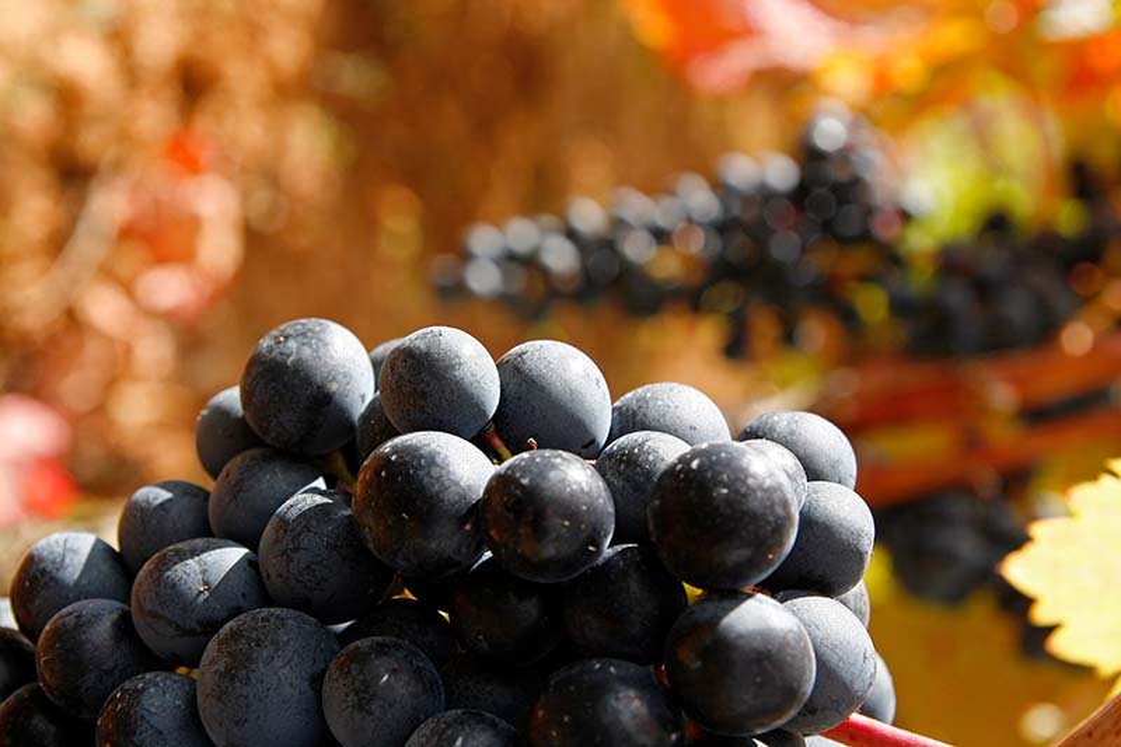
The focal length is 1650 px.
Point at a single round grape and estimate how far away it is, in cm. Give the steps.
Position in the image: (722, 516)
Edge pixels: (650, 537), (793, 495)
Size in the image = sqrt((793 - 650)^2 + (537 - 495)^2) = 149 px
Real size ≈ 1.5 cm
Depth = focal length * real size / size in the image = 1650 * 1.5 / 149 = 16.6 cm
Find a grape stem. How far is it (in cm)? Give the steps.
Position in the image: (876, 735)
Edge pixels: (824, 732), (949, 746)
Size in the image = sqrt((949 - 824)^2 + (746 - 732)^2) = 126 px
Real size ≈ 1.4 cm
Depth = focal length * real size / size in the image = 1650 * 1.4 / 126 = 18.3 cm
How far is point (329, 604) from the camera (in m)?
0.179
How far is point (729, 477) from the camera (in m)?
0.162
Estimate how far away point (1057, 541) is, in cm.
23.1
